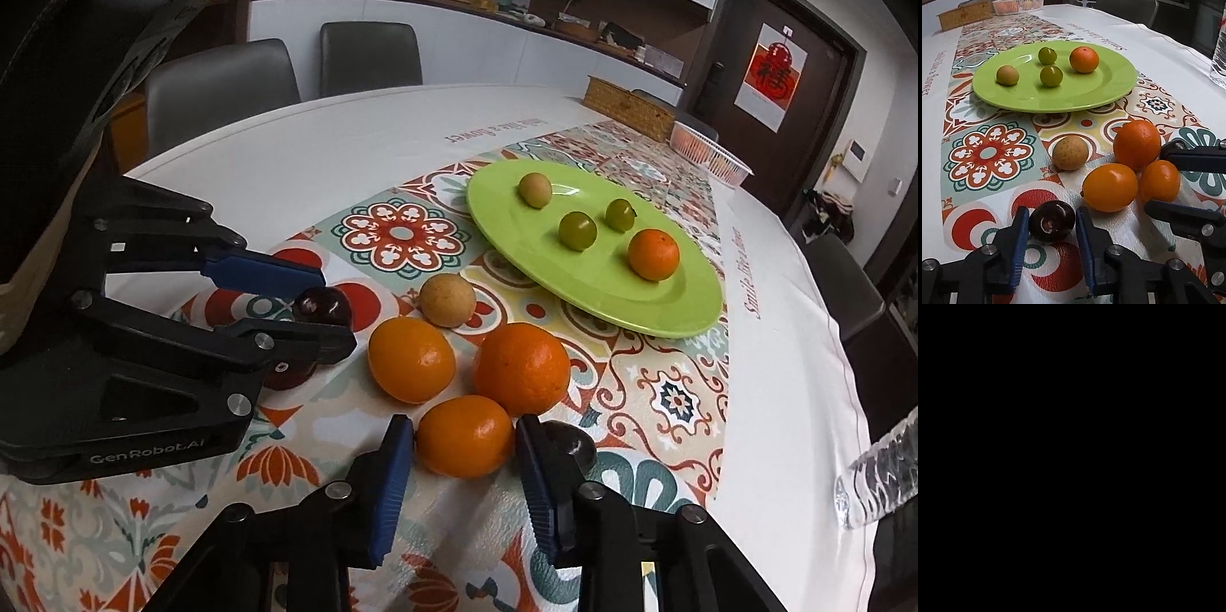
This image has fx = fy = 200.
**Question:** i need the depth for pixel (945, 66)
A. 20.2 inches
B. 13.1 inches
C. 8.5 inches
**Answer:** B. 13.1 inches

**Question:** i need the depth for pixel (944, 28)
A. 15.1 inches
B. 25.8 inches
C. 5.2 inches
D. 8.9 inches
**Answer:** B. 25.8 inches

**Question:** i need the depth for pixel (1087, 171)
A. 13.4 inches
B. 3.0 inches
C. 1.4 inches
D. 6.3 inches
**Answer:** D. 6.3 inches

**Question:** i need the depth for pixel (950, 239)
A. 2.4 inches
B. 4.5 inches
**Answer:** B. 4.5 inches

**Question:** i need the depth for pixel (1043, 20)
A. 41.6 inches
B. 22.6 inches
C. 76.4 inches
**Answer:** B. 22.6 inches

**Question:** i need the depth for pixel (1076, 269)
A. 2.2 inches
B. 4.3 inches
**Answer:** B. 4.3 inches

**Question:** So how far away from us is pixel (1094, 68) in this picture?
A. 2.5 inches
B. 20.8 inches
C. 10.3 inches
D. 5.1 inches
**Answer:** C. 10.3 inches

